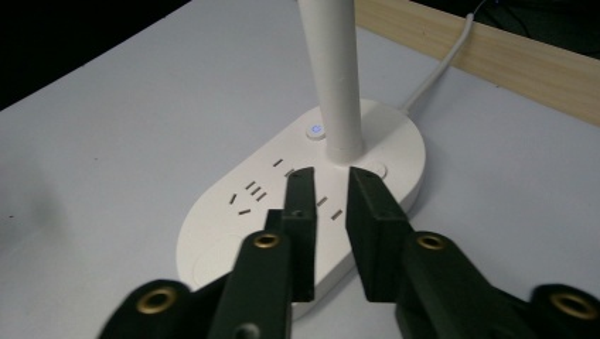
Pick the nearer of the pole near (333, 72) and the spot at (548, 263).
The pole near (333, 72), it seems.
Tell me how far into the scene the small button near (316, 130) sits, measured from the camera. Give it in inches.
Approximately 8.5 in.
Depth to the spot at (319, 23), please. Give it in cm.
That's 12.3 cm.
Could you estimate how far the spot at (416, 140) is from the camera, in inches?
The depth is 7.8 in.
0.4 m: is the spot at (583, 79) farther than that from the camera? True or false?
false
